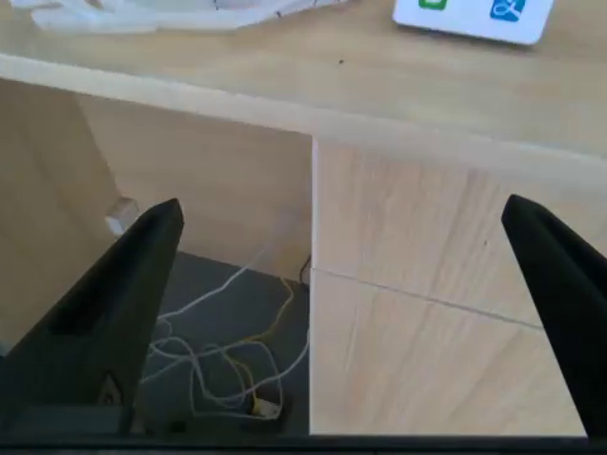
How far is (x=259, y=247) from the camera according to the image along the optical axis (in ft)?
4.267

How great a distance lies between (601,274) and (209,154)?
3.317 feet

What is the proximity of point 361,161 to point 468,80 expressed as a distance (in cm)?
9.1

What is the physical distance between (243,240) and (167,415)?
525 millimetres

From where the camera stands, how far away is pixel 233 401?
3.590ft

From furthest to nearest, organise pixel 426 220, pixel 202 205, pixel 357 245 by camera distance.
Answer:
1. pixel 202 205
2. pixel 357 245
3. pixel 426 220

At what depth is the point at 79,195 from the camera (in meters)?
1.118

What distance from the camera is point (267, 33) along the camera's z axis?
0.893ft

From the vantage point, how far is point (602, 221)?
0.212 m

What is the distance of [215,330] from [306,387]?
0.305 meters

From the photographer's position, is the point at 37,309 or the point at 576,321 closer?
the point at 576,321

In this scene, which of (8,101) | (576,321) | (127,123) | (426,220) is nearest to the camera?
(576,321)

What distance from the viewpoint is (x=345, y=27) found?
0.288 metres

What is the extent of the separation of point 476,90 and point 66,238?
1139mm

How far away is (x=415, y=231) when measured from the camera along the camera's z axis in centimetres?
25.9

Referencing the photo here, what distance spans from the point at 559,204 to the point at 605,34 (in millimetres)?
166

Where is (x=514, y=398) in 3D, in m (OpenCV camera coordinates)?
(0.225, 0.183, 0.432)

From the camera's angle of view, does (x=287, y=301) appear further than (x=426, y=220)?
Yes

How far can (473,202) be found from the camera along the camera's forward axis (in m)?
0.227

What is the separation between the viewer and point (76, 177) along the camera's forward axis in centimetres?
109.5

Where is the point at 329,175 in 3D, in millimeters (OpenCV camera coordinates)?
(15, -31, 241)

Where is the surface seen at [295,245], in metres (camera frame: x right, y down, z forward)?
(-0.023, 0.054, 1.237)

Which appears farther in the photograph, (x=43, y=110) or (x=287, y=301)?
(x=287, y=301)
